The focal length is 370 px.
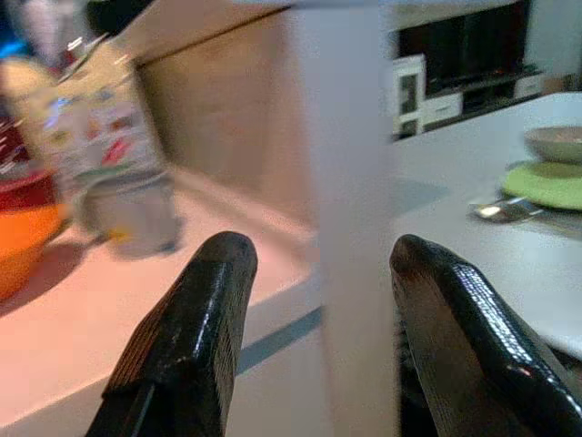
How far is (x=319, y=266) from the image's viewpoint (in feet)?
0.982

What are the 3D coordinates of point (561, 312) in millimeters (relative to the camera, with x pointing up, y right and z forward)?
(-90, 258, 359)

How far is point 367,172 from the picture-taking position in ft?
0.956

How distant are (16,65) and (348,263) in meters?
0.461

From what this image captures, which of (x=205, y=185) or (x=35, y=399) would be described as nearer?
(x=35, y=399)

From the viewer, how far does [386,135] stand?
0.951 ft

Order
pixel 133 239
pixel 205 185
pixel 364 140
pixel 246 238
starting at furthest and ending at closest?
pixel 205 185 → pixel 133 239 → pixel 364 140 → pixel 246 238

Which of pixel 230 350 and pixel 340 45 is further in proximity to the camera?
pixel 340 45

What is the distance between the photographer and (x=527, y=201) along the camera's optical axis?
577mm

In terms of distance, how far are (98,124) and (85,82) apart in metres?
0.055

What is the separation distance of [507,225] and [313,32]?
0.427 meters

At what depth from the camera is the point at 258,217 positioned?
356 mm

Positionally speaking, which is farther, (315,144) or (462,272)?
(315,144)

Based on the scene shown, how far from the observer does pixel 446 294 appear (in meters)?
0.071

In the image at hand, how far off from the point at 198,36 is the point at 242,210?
0.167m

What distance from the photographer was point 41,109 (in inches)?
17.03

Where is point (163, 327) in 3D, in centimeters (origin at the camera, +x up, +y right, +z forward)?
(-1.9, -2.3, 6.4)

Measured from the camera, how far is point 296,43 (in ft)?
0.773

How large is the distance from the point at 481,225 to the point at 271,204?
0.350 m

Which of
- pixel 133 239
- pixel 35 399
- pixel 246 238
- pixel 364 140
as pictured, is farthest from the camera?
pixel 133 239

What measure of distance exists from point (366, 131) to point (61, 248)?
1.196ft

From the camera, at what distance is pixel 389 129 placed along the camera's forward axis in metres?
0.290

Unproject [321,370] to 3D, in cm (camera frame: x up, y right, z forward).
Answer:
(-13.9, 2.4, 34.2)
